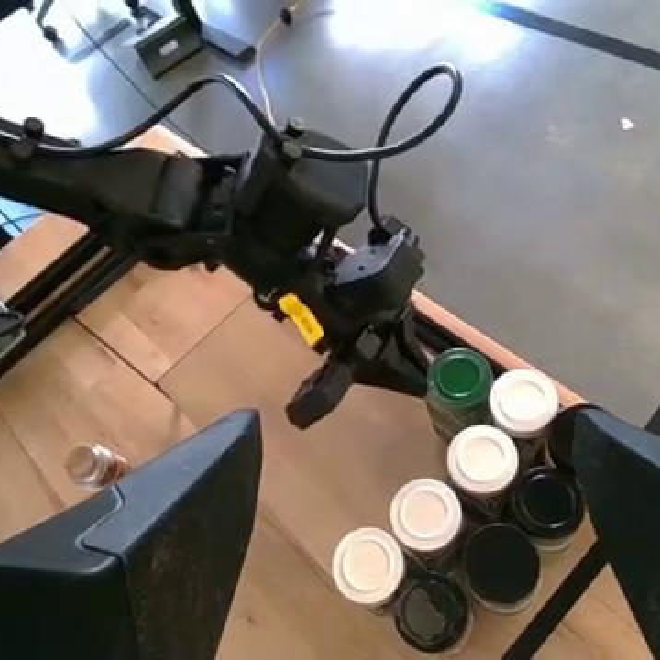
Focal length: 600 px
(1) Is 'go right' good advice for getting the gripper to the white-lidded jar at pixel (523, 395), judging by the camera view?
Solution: yes
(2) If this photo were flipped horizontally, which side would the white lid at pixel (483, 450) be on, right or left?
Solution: left
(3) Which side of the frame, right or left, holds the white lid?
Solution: right
